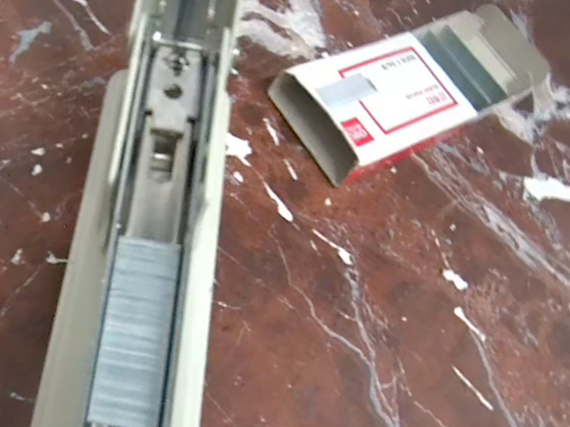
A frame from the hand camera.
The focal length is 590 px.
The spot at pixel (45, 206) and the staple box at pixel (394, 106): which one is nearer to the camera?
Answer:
spot at pixel (45, 206)
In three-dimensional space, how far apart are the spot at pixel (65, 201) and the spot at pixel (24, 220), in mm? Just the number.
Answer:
14
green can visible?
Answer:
No.
